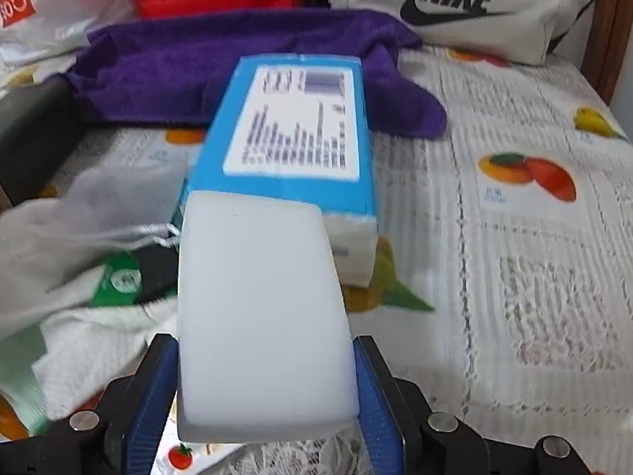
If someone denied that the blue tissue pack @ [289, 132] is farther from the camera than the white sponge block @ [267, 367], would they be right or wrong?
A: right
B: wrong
B
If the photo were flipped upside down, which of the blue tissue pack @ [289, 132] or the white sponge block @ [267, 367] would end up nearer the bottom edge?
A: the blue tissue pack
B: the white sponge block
A
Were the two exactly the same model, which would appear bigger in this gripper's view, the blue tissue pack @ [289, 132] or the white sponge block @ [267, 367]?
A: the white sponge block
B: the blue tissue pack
A
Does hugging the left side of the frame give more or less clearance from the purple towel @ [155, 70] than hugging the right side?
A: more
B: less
B
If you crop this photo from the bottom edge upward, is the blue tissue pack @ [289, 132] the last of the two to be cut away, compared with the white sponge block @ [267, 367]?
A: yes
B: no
A
